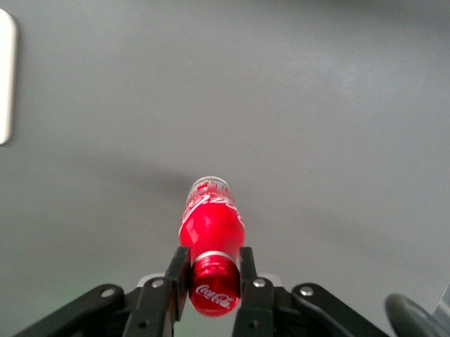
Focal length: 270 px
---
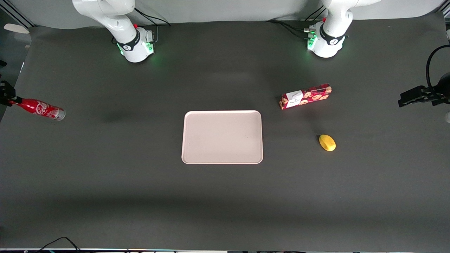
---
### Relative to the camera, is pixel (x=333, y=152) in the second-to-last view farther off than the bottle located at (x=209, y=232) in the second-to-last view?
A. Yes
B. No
A.

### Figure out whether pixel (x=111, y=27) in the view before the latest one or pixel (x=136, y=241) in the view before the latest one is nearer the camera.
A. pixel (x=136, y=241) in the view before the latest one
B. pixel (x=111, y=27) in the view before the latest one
B.

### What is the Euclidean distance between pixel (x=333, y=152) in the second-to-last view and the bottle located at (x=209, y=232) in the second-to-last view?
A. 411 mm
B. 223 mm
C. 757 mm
A.

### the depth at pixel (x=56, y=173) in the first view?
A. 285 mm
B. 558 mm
B.

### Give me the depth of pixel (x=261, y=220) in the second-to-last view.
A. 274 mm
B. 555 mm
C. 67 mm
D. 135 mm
B.

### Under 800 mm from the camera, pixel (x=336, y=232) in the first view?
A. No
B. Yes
B.

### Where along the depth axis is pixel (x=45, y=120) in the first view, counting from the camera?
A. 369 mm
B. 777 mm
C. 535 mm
C.

